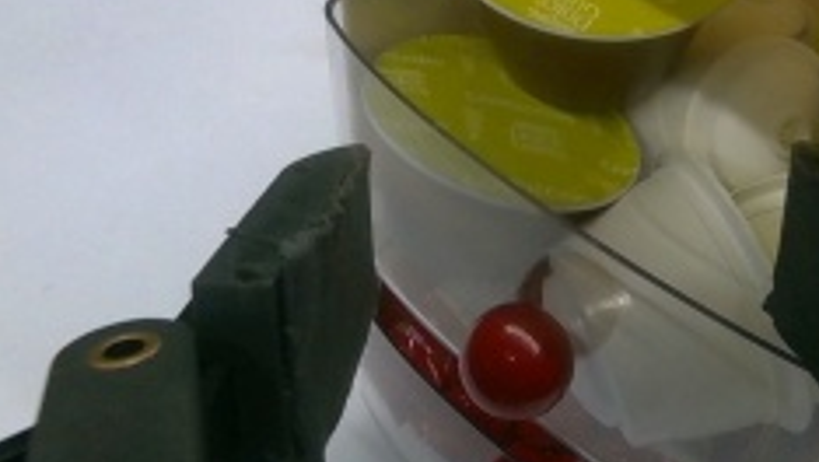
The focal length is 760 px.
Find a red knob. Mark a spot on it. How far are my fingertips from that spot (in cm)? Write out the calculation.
Where the fingertips would meet: at (566, 191), depth ≈ 11.2 cm
Red knob: at (519, 358), depth ≈ 9.2 cm
Ahead = object depth − fingertip depth = 9.2 − 11.2 = -2.0 cm
Right of the fingertips ≈ -0.7 cm
Down from the fingertips ≈ 1.9 cm
Straight-line distance = √(ahead² + right² + down²) = √((-2.0)² + (-0.7)² + 1.9²) = 2.8 cm
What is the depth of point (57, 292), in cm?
26.7
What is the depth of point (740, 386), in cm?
10.2
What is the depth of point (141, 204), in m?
0.299
